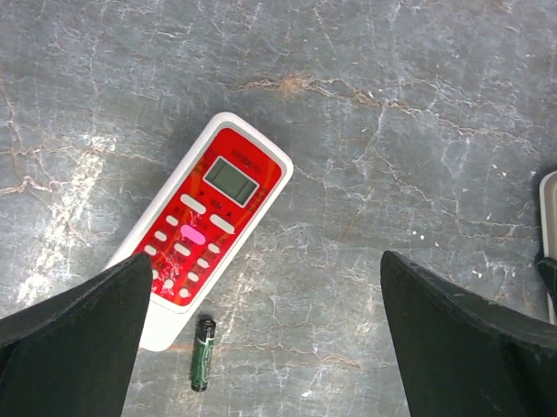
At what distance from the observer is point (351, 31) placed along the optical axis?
0.236 metres

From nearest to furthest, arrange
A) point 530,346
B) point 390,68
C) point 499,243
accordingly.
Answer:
1. point 530,346
2. point 390,68
3. point 499,243

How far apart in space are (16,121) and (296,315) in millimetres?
190

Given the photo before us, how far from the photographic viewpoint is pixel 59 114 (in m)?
0.198

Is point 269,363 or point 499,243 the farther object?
point 499,243

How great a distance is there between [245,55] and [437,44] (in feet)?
0.409

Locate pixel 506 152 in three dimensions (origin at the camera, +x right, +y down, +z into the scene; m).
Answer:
(0.160, -0.040, 0.280)

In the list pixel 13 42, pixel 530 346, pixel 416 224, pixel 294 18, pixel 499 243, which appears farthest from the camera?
pixel 499 243

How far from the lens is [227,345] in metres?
0.243

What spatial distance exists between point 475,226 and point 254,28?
20.0 cm

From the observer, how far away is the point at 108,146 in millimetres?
207

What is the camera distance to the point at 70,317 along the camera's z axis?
87 mm

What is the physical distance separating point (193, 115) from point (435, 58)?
0.517 ft

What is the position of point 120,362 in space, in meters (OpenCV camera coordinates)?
(-0.047, 0.046, 0.116)

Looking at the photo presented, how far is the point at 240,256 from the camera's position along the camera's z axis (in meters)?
0.237

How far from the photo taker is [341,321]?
0.263 m

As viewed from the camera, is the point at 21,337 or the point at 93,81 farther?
the point at 93,81

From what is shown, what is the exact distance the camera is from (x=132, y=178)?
21.3cm

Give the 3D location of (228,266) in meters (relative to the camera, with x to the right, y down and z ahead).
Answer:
(-0.030, 0.035, 0.235)

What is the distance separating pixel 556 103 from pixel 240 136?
236 millimetres

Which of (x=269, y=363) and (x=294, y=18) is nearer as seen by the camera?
(x=294, y=18)

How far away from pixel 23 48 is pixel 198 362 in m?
0.191

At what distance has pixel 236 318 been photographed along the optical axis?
0.793 ft
